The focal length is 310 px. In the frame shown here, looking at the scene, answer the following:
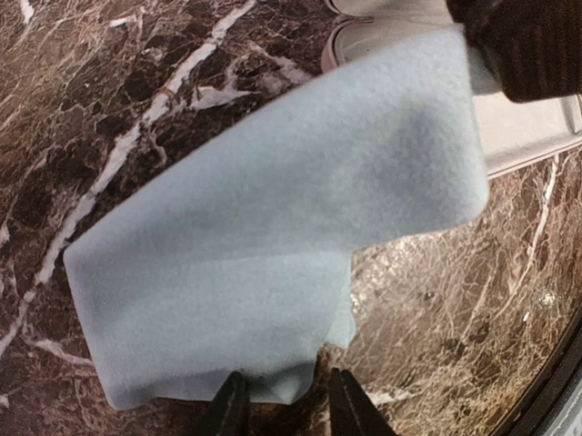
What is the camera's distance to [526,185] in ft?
0.394

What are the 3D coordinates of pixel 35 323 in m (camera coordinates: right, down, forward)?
(-0.091, 0.038, 0.085)

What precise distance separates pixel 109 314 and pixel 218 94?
81mm

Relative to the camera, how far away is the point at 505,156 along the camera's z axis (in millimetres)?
117

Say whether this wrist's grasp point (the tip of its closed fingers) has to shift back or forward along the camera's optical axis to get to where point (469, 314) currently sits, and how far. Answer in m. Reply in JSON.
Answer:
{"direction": "forward", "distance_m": 0.018}

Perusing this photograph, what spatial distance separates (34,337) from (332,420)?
109mm

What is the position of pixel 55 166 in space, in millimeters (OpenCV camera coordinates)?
(-81, -19, 89)

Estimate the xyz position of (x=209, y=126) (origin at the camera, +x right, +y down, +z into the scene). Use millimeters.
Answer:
(-24, -31, 99)

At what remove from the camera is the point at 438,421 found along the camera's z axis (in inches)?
4.18

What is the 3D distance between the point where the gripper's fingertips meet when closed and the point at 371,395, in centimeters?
3.5

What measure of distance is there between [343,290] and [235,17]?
4.23 inches

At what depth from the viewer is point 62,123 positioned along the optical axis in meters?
0.090

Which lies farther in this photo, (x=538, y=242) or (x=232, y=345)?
(x=538, y=242)

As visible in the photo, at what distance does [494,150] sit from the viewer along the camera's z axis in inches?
4.56

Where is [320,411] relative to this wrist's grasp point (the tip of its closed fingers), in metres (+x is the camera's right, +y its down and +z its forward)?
(0.011, 0.016, 0.006)

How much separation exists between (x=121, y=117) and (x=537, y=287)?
19.8cm

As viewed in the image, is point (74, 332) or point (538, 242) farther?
point (538, 242)

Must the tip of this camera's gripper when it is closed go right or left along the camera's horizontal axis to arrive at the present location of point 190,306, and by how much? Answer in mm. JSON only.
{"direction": "left", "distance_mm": 30}

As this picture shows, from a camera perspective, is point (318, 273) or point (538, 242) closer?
point (318, 273)

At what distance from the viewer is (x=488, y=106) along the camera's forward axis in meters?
0.117

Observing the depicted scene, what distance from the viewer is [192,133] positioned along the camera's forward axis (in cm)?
9.8

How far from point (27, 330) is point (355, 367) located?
12.3 centimetres

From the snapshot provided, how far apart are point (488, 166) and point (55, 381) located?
196 mm

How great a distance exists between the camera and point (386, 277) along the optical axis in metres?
0.105

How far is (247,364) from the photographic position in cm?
9.3
